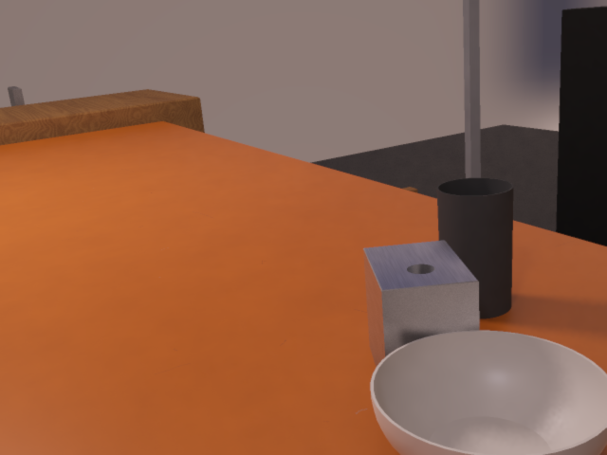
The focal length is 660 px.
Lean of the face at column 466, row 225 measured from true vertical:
1 degree
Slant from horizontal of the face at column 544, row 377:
60 degrees
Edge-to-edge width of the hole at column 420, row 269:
1.5 cm
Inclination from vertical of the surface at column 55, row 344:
90 degrees
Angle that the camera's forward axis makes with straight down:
73 degrees
